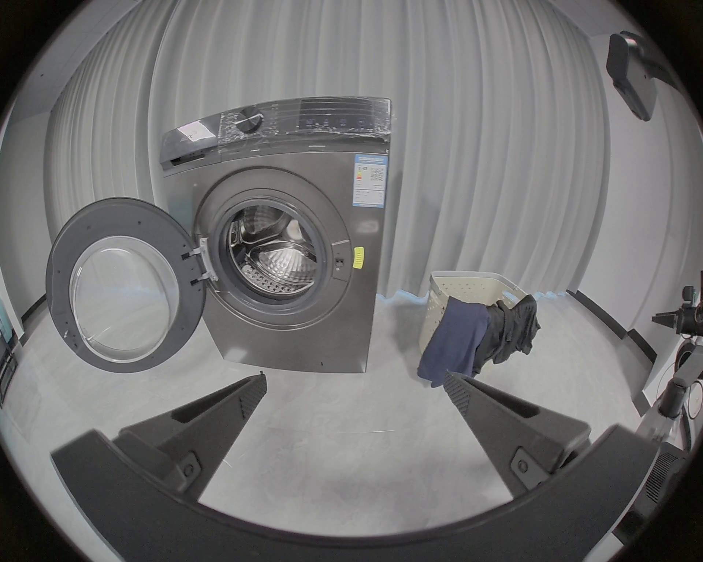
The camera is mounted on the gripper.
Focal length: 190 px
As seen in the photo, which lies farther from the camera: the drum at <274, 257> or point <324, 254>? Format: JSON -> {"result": "drum at <274, 257>"}
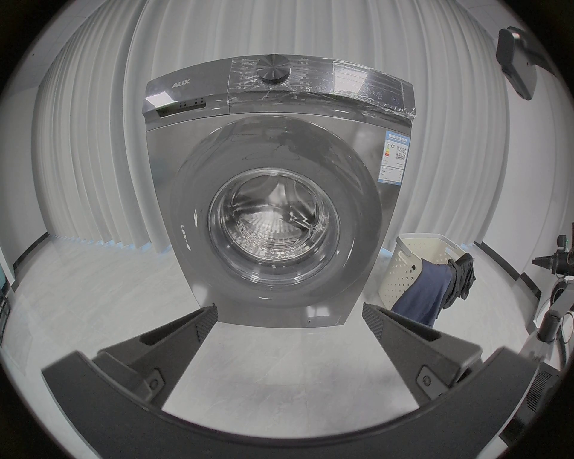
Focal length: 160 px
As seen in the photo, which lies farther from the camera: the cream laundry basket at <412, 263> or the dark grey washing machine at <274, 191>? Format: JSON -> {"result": "cream laundry basket"}
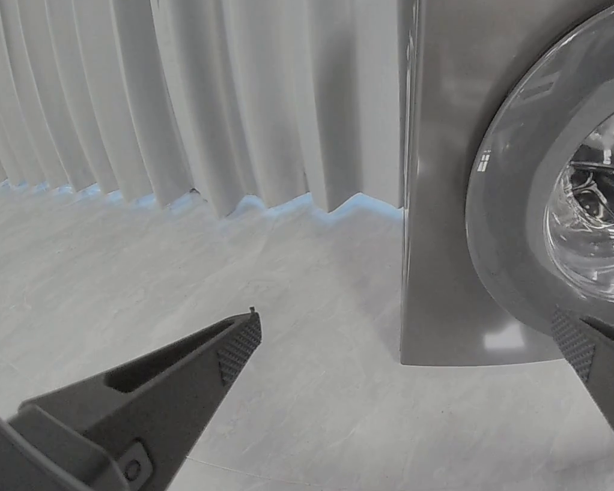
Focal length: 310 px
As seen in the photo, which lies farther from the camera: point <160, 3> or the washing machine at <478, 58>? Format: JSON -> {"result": "point <160, 3>"}
